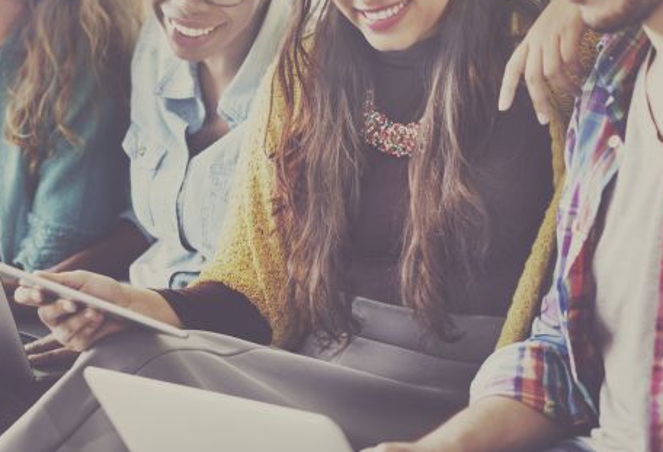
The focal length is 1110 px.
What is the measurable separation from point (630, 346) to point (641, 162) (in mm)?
173

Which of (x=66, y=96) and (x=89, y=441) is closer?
(x=89, y=441)

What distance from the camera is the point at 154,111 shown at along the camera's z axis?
67.7 inches

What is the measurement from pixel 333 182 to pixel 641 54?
43cm

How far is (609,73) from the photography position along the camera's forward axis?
1.09 m

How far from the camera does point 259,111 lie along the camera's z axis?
148 centimetres

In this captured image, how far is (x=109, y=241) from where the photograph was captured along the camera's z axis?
1.82 metres

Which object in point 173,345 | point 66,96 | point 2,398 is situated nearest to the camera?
point 173,345

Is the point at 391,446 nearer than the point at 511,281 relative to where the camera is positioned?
Yes

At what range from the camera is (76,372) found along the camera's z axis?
117 cm

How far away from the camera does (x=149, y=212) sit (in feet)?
5.67

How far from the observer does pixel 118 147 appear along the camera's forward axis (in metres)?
1.81

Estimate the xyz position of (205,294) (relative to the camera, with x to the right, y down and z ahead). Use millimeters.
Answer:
(-161, 88, 1427)

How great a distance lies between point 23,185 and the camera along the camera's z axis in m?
1.81

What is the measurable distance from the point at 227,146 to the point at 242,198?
0.17m

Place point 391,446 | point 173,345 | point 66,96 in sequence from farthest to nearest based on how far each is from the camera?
point 66,96
point 173,345
point 391,446

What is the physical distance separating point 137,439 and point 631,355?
0.46m

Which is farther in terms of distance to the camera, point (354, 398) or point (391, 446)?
point (354, 398)

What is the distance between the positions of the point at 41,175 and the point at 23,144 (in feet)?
0.19

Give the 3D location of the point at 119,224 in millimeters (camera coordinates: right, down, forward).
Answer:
(-350, -2, 1846)

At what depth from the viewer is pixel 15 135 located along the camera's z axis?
1789 millimetres

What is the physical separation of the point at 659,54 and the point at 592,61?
125 mm

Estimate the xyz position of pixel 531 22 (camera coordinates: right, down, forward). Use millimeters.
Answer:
(233, -237, 1292)
